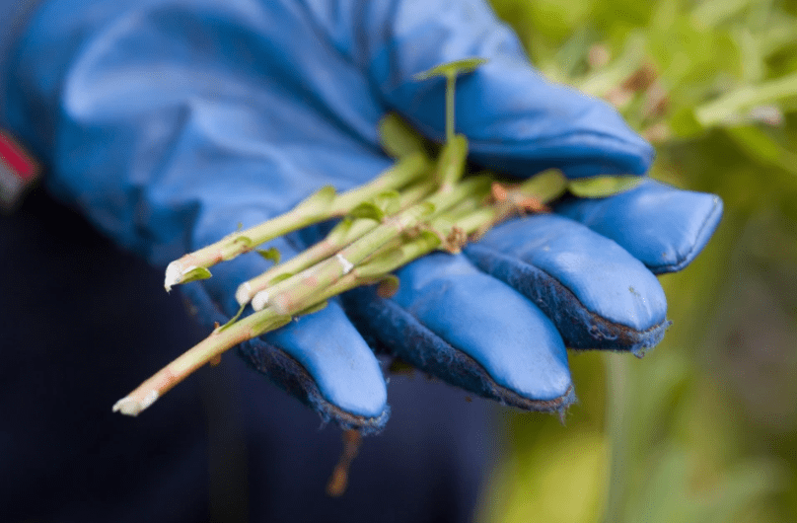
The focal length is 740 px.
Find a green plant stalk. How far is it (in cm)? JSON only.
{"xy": [309, 302], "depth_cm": 18.1}
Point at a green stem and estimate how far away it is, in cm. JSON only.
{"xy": [294, 220], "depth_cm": 19.6}
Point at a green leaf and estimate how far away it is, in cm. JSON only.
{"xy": [603, 186], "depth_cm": 22.2}
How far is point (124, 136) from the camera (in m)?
0.259
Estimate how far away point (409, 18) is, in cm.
25.2
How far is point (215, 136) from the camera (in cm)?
25.0
